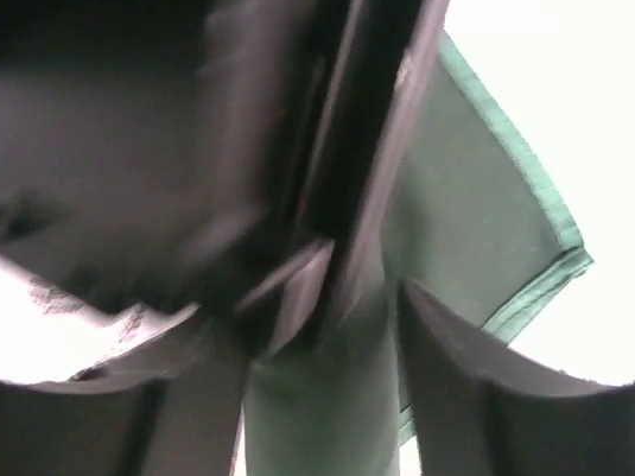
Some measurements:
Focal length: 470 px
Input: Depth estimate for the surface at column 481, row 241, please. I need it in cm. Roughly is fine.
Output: Approx. 16 cm
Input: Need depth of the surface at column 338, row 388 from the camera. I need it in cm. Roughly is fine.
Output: Approx. 13 cm
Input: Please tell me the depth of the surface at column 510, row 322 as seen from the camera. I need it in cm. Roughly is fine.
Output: Approx. 18 cm
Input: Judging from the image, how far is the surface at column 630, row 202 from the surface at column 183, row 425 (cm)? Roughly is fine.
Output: Approx. 17 cm
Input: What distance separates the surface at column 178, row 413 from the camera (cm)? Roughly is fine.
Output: Approx. 7 cm
